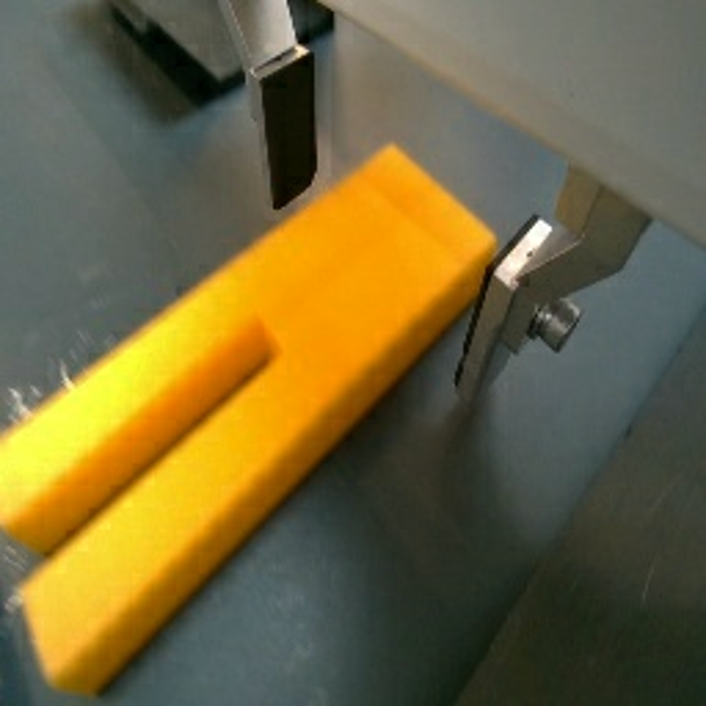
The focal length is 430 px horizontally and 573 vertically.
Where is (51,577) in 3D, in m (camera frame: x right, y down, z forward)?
(-0.067, 0.038, 0.098)

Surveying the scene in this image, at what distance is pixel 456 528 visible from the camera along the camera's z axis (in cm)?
12.3

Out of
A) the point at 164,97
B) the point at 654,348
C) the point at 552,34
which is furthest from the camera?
the point at 164,97

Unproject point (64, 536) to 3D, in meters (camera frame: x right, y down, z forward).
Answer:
(-0.077, 0.037, 0.117)

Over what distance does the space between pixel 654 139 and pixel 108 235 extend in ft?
0.588

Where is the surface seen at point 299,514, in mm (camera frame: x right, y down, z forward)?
(-13, 34, 124)

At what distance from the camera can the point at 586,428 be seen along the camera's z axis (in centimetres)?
13.6

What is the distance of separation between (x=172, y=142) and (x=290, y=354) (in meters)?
0.124

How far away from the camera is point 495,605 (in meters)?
0.114

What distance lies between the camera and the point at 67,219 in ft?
0.582

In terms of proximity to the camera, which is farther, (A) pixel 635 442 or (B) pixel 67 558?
(A) pixel 635 442

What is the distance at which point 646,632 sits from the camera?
3.32 inches

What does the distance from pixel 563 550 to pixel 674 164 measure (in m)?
0.073

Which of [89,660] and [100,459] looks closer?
[89,660]

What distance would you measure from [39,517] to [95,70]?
0.195 meters

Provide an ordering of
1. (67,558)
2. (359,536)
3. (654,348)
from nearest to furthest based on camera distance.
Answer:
(67,558) < (359,536) < (654,348)

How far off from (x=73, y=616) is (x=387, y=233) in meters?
0.117

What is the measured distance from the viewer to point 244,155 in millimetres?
196

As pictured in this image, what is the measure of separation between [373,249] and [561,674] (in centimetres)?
9.9

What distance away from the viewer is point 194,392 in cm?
12.5

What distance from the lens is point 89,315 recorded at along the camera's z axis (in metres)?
0.155

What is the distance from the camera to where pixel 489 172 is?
19.1 cm

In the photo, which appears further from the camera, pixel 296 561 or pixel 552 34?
pixel 296 561
